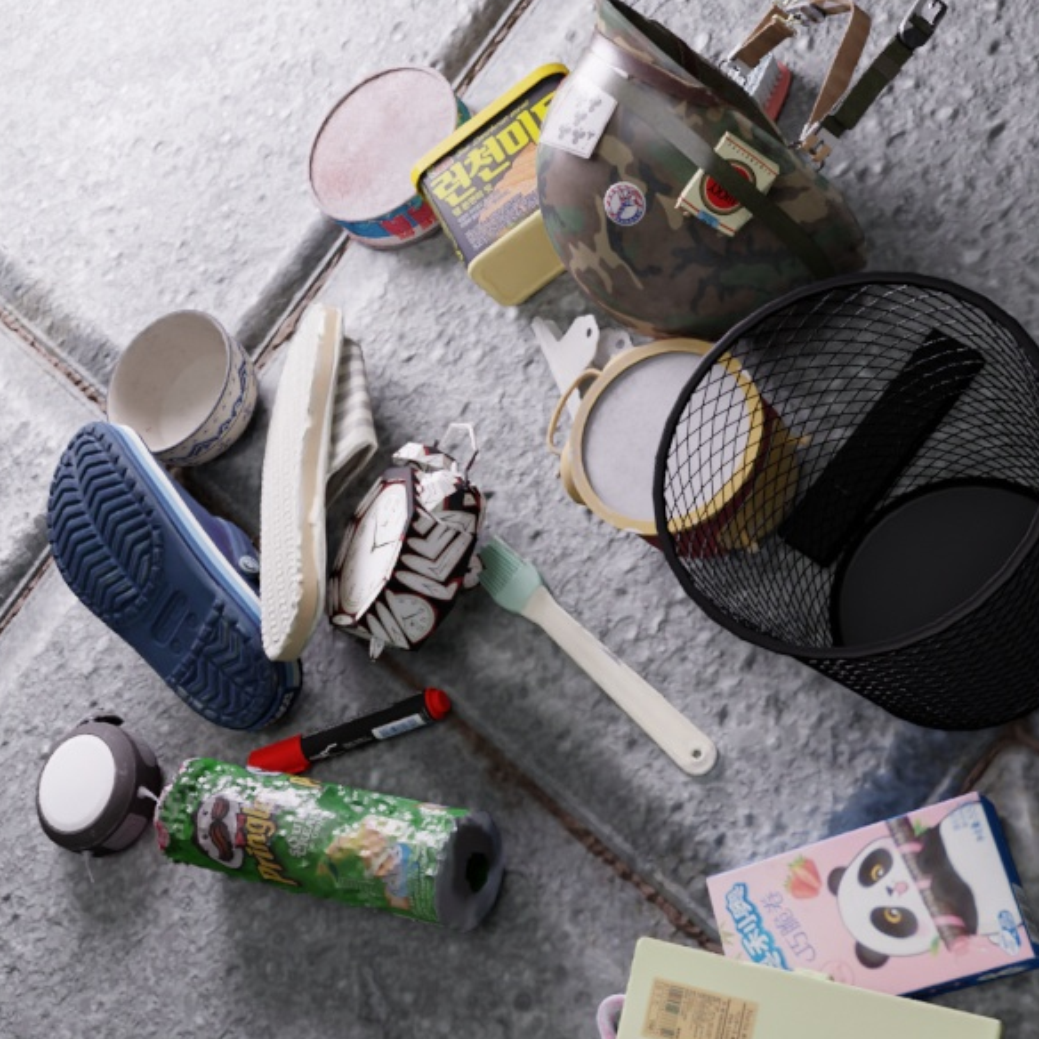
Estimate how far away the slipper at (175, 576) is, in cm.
113.3
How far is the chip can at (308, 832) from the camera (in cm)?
100.3
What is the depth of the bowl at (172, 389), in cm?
120.6
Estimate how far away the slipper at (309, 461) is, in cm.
109.3
